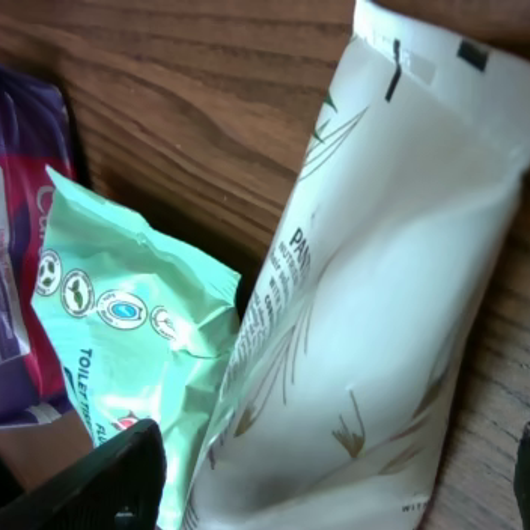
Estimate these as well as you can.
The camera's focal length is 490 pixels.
Looking through the wrist camera, the vertical separation between the gripper's forward line and the packet seen at (x=369, y=283) is 4.0cm up.
For the fingers to line up with the packet seen at (x=369, y=283), the hand should shift 0.5cm to the right.
